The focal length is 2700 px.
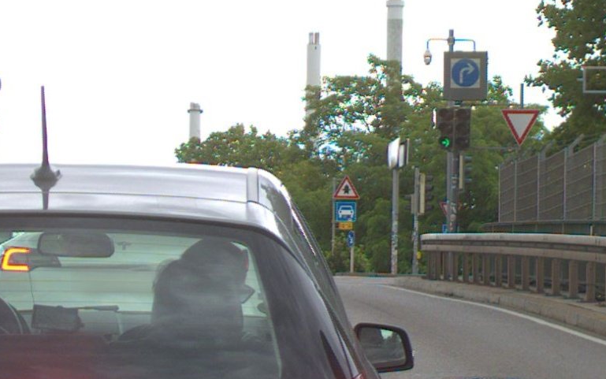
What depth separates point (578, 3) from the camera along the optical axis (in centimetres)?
4266

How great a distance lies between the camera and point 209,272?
710 centimetres

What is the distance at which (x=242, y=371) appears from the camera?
6.14 m

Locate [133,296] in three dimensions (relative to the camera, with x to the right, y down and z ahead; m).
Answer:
(-0.36, 0.23, 5.80)

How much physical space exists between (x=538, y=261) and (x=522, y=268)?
2.50 meters

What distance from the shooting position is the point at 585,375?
72.4 feet

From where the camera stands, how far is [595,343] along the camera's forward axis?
26.9 meters

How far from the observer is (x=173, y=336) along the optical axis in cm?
582

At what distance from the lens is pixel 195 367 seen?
5941mm

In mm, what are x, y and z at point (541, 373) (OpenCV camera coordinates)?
(1923, 1473, 21788)

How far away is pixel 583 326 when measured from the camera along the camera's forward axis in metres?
29.6

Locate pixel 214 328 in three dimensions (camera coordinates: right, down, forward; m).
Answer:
(-0.22, 0.35, 6.78)

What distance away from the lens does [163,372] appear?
622 cm
